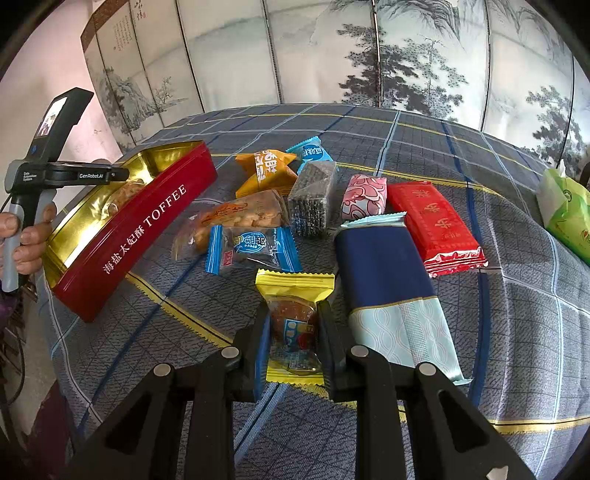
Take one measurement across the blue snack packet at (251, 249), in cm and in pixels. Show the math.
Physical size ≈ 6.2 cm
Opposite edges: (208, 249), (296, 249)
Apparent size = 296 - 208 = 88 px
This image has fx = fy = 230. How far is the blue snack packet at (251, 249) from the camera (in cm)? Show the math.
Distance from the camera = focal length · physical size / apparent size = 230 · 6.2 / 88 = 16.2 cm
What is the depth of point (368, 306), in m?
0.112
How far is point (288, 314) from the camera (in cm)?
10.6
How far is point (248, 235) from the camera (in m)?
0.152
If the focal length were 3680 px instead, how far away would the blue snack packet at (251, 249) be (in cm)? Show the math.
Distance from the camera = focal length · physical size / apparent size = 3680 · 6.2 / 88 = 259.3 cm
